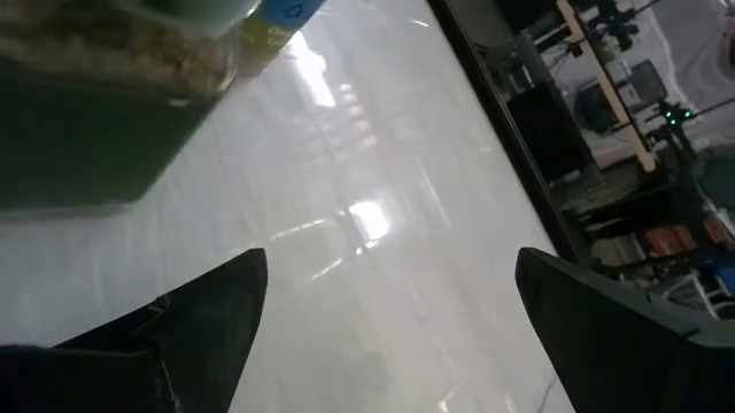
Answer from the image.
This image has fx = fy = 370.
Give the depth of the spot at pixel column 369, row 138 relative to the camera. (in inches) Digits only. 10.1
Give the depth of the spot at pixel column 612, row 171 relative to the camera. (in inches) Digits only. 99.3
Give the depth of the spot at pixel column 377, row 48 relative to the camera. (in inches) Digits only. 12.2
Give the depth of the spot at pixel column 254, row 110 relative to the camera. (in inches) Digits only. 7.6
